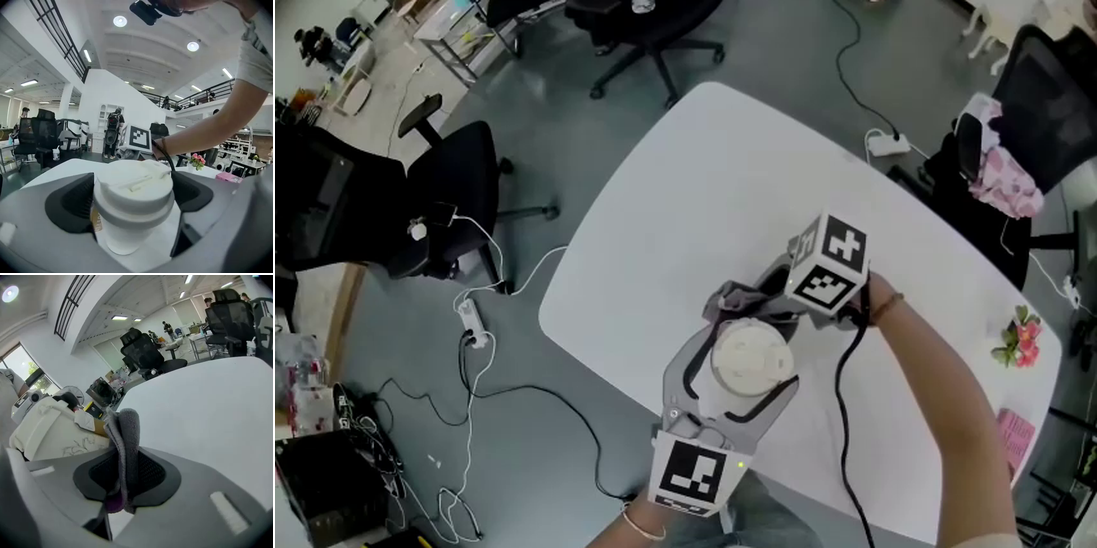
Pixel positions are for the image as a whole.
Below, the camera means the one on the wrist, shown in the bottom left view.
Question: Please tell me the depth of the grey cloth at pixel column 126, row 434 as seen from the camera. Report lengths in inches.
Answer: About 3.0 inches from the camera.

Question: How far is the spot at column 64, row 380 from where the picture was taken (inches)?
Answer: Somewhere near 82.5 inches.

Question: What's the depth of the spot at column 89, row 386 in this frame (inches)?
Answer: Around 108.9 inches.

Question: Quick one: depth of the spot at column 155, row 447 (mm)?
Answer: 160 millimetres from the camera.

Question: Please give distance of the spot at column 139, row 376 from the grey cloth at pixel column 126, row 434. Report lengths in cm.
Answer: About 369.1 centimetres.

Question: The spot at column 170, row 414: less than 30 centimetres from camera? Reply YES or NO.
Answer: YES.

